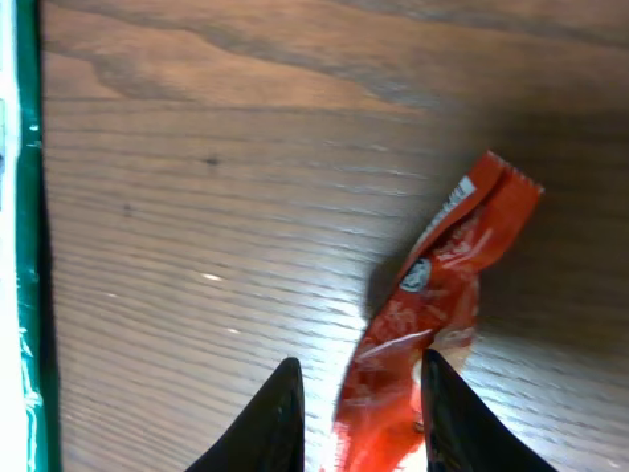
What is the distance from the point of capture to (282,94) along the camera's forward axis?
0.118 m

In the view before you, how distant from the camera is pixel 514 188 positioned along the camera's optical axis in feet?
0.292

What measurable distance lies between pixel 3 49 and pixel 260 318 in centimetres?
12.2

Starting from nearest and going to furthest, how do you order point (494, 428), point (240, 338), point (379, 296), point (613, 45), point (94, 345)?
1. point (494, 428)
2. point (613, 45)
3. point (379, 296)
4. point (240, 338)
5. point (94, 345)

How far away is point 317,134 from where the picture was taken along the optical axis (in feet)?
0.378

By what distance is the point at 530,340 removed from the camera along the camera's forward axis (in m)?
0.100

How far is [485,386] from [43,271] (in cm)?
15.8

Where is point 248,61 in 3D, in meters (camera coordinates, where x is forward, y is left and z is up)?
(0.121, 0.018, 0.048)

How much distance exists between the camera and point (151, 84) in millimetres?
135

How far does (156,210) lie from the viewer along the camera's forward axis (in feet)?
0.464

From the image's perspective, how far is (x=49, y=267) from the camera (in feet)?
0.544

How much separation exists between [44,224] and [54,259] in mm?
13

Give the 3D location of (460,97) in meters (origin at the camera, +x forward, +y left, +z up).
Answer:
(0.099, -0.035, 0.033)

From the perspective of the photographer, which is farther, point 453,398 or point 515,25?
point 515,25

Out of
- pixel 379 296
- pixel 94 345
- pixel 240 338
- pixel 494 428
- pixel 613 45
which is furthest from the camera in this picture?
pixel 94 345

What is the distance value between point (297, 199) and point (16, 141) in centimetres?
10.5

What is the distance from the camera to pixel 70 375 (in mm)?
170

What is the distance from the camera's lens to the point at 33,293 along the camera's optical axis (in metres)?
0.163

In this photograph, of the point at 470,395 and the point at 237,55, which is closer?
the point at 470,395

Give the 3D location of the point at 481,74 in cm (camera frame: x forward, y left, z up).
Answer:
(9.6, -3.9, 3.7)

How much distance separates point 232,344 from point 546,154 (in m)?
0.103

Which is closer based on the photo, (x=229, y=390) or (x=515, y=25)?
(x=515, y=25)

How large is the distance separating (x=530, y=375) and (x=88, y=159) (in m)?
0.151
